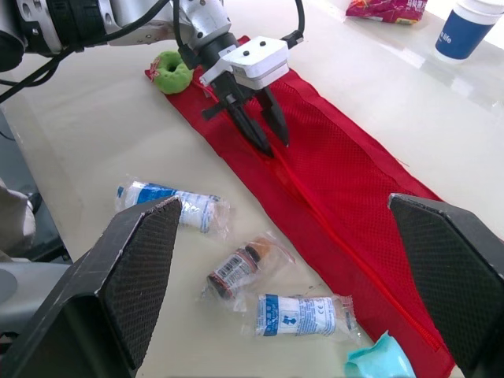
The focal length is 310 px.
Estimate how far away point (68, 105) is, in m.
0.398
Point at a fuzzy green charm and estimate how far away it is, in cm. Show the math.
Pixel: (170, 75)
Edge pixels: (157, 57), (184, 89)
Span in pixels = sqrt((184 - 157)^2 + (89 - 57)^2) = 42 px
Actual span: about 5.7 cm
Distance = focal length * actual span / span in pixels = 310 * 5.7 / 42 = 42.1 cm
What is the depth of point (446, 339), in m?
0.074
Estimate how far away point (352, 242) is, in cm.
30.4
